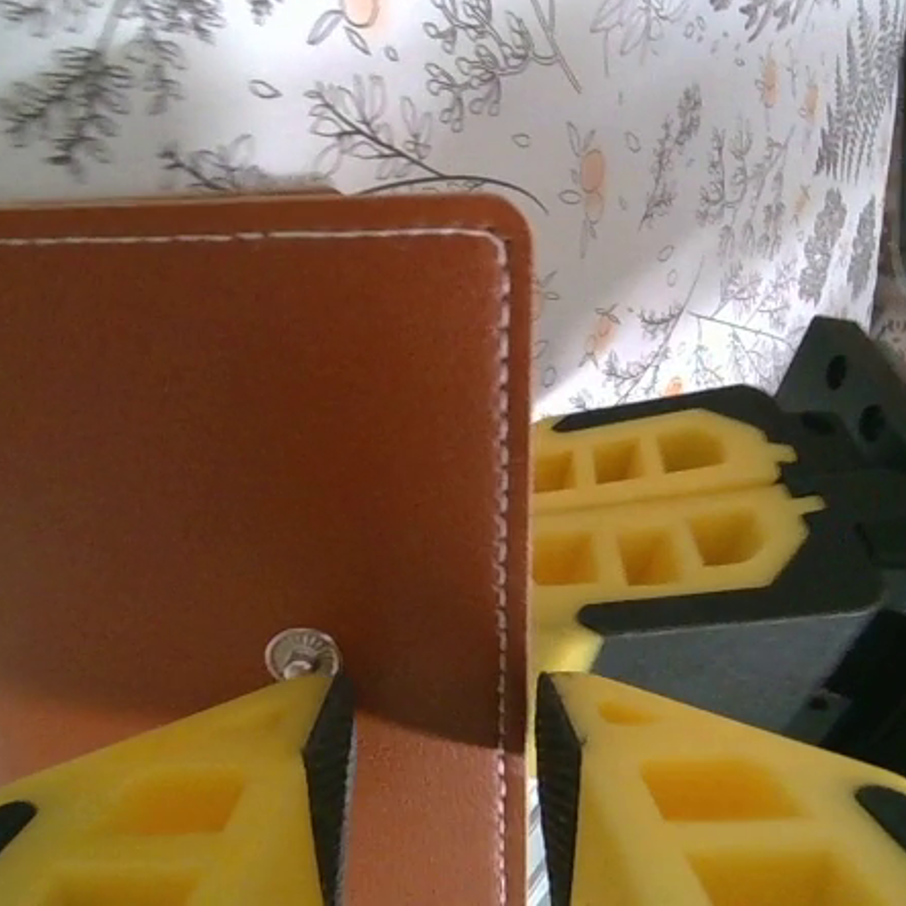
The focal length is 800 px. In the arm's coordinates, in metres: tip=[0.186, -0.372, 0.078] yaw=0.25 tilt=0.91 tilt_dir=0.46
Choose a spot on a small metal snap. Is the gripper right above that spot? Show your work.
Small metal snap: at (296, 651)
Going straight down, the gripper lands at: (444, 708)
Error right in the picture: about -0.009 m
Error up in the picture: about 0.006 m
Picture right, in the arm's axes = (cos(yaw), sin(yaw)) = (cos(0.25), sin(0.25)) = (0.969, 0.247)
Picture up, in the arm's axes = (-sin(yaw), cos(yaw)) = (-0.247, 0.969)
Move = error right * picture right + error up * picture up = -0.009 * (0.969, 0.247) + 0.006 * (-0.247, 0.969) = (-0.010, 0.004) m
Goal = tip + move = (0.186, -0.372) + (-0.010, 0.004) = (0.176, -0.368) m
Length of the move = sqrt((-0.010)^2 + 0.004^2) = 0.011 m
Lined up (within 0.02 m)? 0.011 < 0.02, so yes
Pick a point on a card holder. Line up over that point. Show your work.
Card holder: at (192, 427)
Going straight down, the gripper lands at: (444, 708)
Error right in the picture: about -0.014 m
Error up in the picture: about 0.035 m
Picture right, in the arm's axes = (cos(yaw), sin(yaw)) = (cos(0.25), sin(0.25)) = (0.969, 0.247)
Picture up, in the arm's axes = (-sin(yaw), cos(yaw)) = (-0.247, 0.969)
Move = error right * picture right + error up * picture up = -0.014 * (0.969, 0.247) + 0.035 * (-0.247, 0.969) = (-0.022, 0.030) m
Goal = tip + move = (0.186, -0.372) + (-0.022, 0.030) = (0.164, -0.342) m
Length of the move = sqrt((-0.022)^2 + 0.030^2) = 0.037 m
Already lined up (within 0.02 m)? 0.037 >= 0.02, so no
